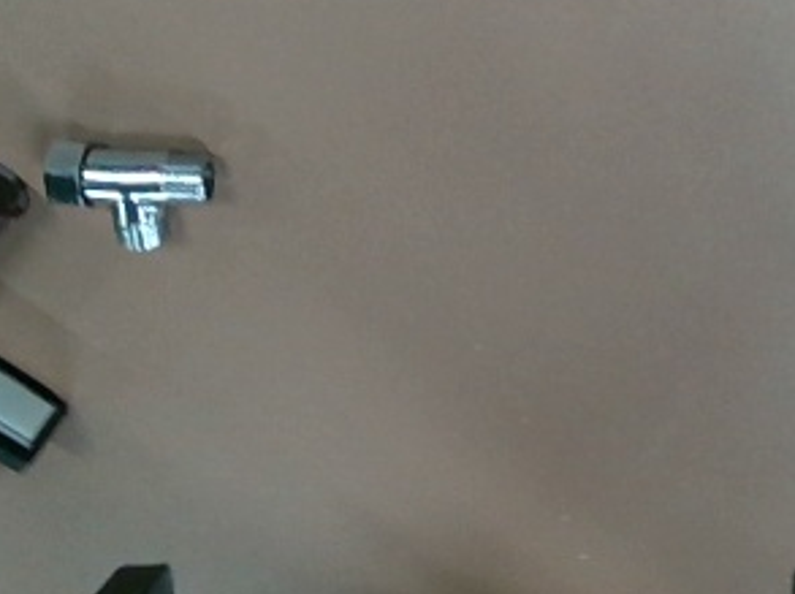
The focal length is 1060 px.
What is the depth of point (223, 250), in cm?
41.8
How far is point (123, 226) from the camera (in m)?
0.397
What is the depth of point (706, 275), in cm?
42.0
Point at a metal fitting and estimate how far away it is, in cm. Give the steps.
Pixel: (139, 180)
Edges: (48, 192), (191, 203)
Size in the image = sqrt((191 - 48)^2 + (203 - 192)^2) = 143 px
Actual size ≈ 5.1 cm
Distance from the camera = focal length * actual size / size in the image = 1060 * 5.1 / 143 = 37.8 cm
